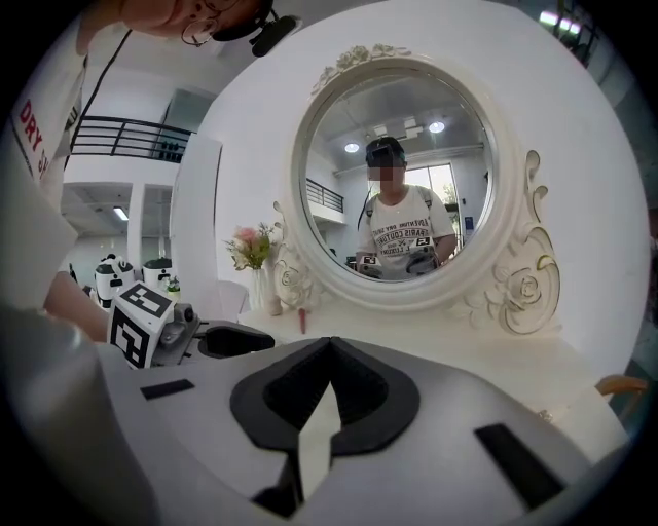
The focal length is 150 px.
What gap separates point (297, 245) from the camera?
1.307 feet

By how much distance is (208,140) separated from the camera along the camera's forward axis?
30.66 inches

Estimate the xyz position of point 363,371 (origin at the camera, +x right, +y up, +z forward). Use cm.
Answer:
(1.5, -5.2, 6.4)

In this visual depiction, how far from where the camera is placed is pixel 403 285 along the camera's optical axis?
0.272m

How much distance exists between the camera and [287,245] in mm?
427

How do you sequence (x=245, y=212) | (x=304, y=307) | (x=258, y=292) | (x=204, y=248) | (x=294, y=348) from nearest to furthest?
(x=294, y=348) < (x=304, y=307) < (x=258, y=292) < (x=245, y=212) < (x=204, y=248)

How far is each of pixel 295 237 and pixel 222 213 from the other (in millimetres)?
727

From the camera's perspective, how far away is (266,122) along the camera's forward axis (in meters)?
0.496

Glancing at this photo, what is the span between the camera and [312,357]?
77 millimetres

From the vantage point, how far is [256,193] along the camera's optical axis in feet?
1.756

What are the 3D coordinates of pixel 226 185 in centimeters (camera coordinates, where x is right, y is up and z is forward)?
(-61.6, 45.2, 76.6)

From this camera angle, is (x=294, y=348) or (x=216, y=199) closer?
(x=294, y=348)

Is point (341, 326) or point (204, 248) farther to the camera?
point (204, 248)

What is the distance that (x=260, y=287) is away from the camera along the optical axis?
50.4cm

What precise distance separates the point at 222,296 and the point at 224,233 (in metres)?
0.399

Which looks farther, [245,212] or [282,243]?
[245,212]

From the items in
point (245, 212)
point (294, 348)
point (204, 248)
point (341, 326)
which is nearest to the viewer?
point (294, 348)

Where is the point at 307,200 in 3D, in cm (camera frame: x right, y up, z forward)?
(-6.2, 16.5, 40.3)

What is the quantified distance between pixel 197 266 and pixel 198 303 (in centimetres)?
24.2

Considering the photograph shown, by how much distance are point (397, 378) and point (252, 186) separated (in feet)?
2.322

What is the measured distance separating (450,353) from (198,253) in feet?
4.083

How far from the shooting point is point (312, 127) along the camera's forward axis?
1.260 feet

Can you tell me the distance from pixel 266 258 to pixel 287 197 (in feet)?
0.677
